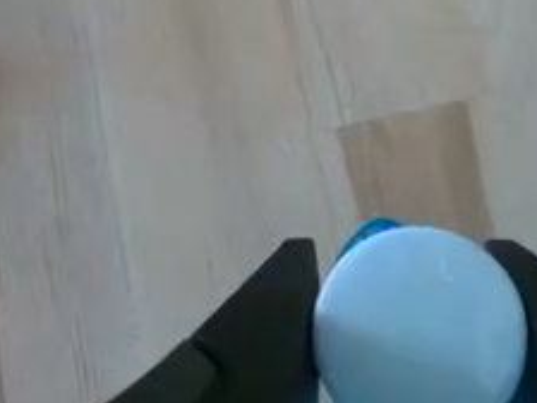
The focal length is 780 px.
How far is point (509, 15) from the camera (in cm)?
19.1
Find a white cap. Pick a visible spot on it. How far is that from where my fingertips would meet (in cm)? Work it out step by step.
Where the fingertips would meet: pixel (396, 290), depth ~ 11.0 cm
White cap: pixel (418, 313), depth ~ 8.0 cm
Forward = object depth - fingertip depth = 8.0 - 11.0 = -3.0 cm
Right of the fingertips ~ 0.0 cm
Down from the fingertips ~ -0.3 cm
Total distance = sqrt(forward**2 + right**2 + down**2) = sqrt((-3.0)**2 + 0.0**2 + (-0.3)**2) = 3.0 cm
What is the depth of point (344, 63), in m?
0.19
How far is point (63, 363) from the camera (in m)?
0.17
